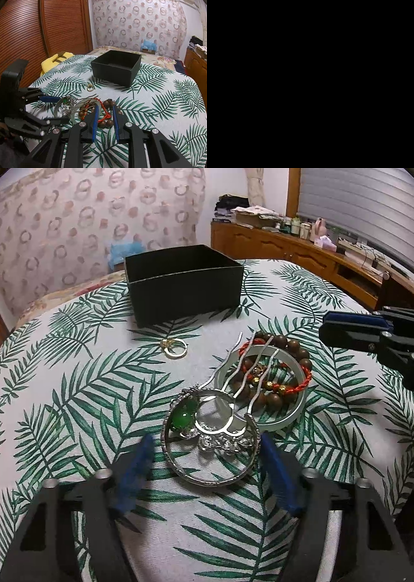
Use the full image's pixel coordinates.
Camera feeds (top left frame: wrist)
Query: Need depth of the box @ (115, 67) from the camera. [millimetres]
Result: 218 mm
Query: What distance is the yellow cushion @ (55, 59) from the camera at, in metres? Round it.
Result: 0.67 m
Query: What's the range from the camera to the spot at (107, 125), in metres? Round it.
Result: 0.15 m
